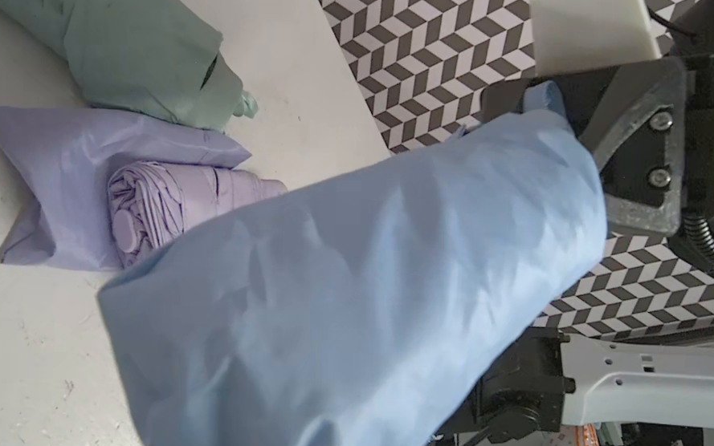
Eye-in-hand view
Is the spot at x=451, y=160 or the light blue sleeve @ x=364, y=311 the nearer one? Answer in a sentence. Answer: Pretty sure it's the light blue sleeve @ x=364, y=311.
Kindly provide the distance between the spot at x=335, y=119 and the light blue sleeve @ x=364, y=311. I need it in centimeters. Answer in a sentence. Answer: That's roughly 49.3 centimeters.
Give me the depth of the spot at x=328, y=336. I need it in centimeters. Tell me briefly. Answer: Looks like 9.7 centimeters.
Which object has the greater depth, the spot at x=329, y=361 or the spot at x=239, y=7? Answer in a sentence. Answer: That's the spot at x=239, y=7.
Give me the range from the camera to the spot at x=501, y=38. I need it in centimeters. Answer in a sentence. Answer: Its depth is about 68.3 centimeters.
